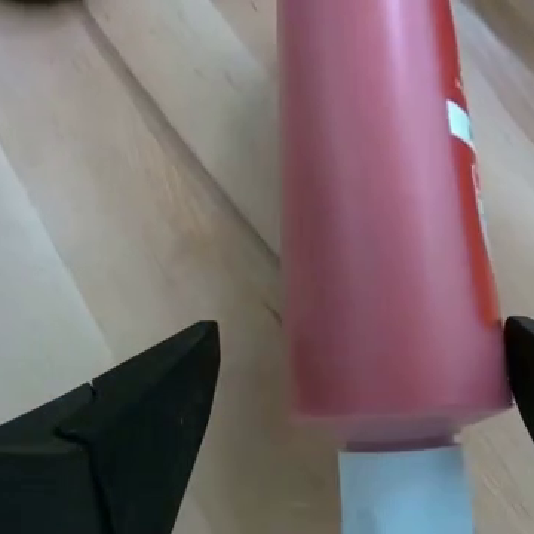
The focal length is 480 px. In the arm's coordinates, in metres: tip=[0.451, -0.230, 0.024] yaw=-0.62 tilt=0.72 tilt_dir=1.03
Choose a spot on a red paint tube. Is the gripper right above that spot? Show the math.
Red paint tube: at (384, 208)
Spot straight below the gripper: (375, 348)
Offset right in the picture ≈ 0.002 m
Offset up in the picture ≈ 0.025 m
Picture right, in the arm's axes = (cos(yaw), sin(yaw)) = (cos(-0.62), sin(-0.62)) = (0.814, -0.581)
Picture up, in the arm's axes = (-sin(yaw), cos(yaw)) = (0.581, 0.814)
Move = offset right * picture right + offset up * picture up = 0.002 * (0.814, -0.581) + 0.025 * (0.581, 0.814) = (0.016, 0.019) m
New position = tip + move = (0.451, -0.230) + (0.016, 0.019) = (0.467, -0.211) m
Distance to move = sqrt(0.016^2 + 0.019^2) = 0.025 m
Lined up (within 0.02 m)? 0.025 >= 0.02, so no
